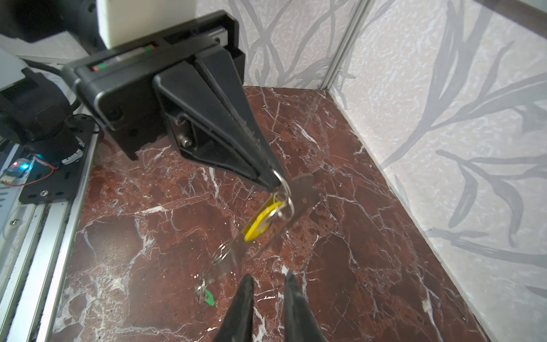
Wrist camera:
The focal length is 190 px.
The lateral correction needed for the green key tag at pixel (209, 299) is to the left.
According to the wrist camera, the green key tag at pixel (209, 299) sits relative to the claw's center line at 222 mm down.
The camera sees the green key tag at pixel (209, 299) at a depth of 309 mm.
